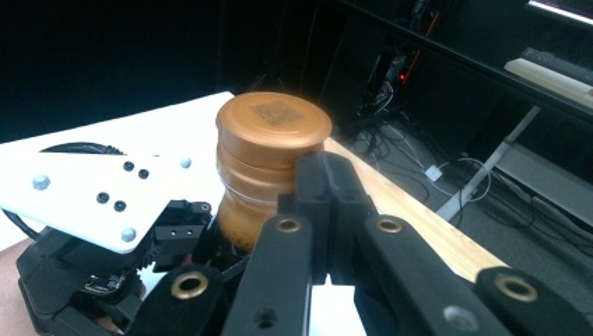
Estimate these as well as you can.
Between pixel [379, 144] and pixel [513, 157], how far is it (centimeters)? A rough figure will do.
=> 66 centimeters.
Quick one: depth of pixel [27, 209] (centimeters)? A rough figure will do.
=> 10 centimeters.
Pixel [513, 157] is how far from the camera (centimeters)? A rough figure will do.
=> 140 centimeters.
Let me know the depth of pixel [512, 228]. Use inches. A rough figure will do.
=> 59 inches.
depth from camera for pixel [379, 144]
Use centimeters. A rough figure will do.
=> 179 centimeters.
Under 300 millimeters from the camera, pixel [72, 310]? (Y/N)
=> Y.
